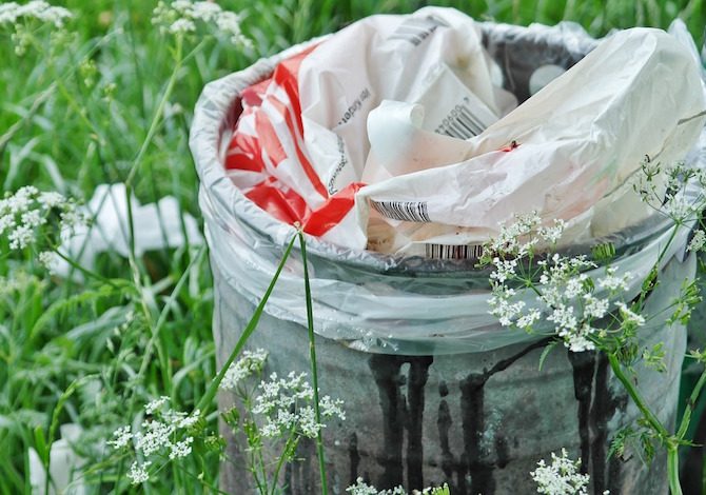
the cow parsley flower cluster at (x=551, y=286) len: 0.1 metres
